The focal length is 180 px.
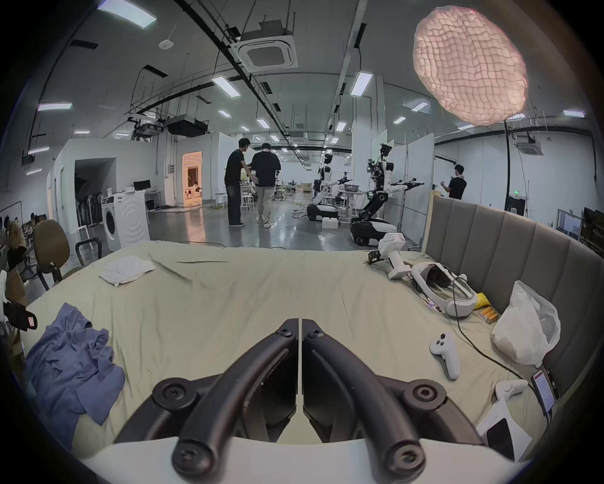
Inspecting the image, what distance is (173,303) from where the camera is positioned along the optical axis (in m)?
0.437

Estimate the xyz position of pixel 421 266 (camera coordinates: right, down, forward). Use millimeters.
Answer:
(465, 94, 598)

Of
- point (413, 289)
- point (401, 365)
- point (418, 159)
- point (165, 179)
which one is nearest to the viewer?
point (401, 365)

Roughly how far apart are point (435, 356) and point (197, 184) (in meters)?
8.061

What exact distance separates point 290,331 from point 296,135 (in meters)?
7.891

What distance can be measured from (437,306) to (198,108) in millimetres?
8109

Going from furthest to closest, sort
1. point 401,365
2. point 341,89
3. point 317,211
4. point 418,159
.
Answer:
1. point 341,89
2. point 317,211
3. point 418,159
4. point 401,365

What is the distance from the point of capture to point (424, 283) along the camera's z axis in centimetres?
51.7

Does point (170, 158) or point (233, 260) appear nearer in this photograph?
point (233, 260)

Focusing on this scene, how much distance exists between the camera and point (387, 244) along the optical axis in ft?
2.335

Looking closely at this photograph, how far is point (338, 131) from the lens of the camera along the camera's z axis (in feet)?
20.250

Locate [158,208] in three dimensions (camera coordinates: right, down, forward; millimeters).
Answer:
(-5667, -1340, 5454)

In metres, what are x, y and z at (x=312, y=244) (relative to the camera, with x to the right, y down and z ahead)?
(0.147, 0.030, 2.566)

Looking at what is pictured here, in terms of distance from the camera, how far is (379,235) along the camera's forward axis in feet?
7.805

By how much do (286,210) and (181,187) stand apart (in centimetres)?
472.7

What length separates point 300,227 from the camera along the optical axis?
3528 mm

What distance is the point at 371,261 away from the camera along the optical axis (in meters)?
0.806

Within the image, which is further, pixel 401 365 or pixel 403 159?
pixel 403 159

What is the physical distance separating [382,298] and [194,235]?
3285 millimetres

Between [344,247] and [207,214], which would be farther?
[207,214]

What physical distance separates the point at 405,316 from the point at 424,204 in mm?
2523

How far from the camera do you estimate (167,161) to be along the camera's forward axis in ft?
17.505

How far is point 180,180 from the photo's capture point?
591.9cm
